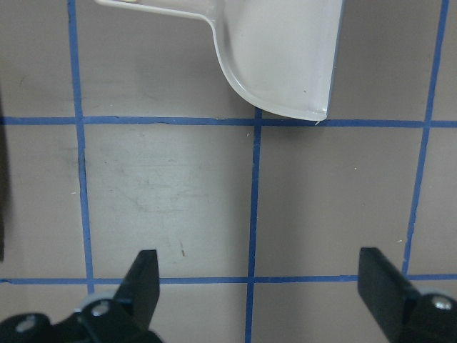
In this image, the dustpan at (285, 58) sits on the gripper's right.
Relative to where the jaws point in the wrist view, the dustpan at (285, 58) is 125 millimetres up.
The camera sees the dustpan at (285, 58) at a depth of 440 millimetres.
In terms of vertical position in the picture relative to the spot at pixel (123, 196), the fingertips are further down.
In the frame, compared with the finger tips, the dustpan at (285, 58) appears higher.
